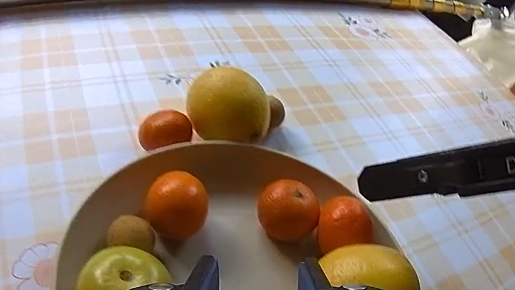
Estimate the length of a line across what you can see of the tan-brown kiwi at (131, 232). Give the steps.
True span ≈ 2.5 cm
Edge pixels: (108, 228), (155, 236)
Apparent span = √((155 − 108)² + (236 − 228)²) = 48 px
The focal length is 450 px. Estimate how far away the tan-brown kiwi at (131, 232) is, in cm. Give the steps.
Depth = focal length × true span / apparent span = 450 × 2.5 / 48 = 23.4 cm
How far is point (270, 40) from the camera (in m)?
0.439
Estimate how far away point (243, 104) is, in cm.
28.3
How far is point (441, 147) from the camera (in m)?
0.384
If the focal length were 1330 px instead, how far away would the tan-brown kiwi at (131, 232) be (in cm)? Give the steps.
Depth = focal length × true span / apparent span = 1330 × 2.5 / 48 = 69.3 cm
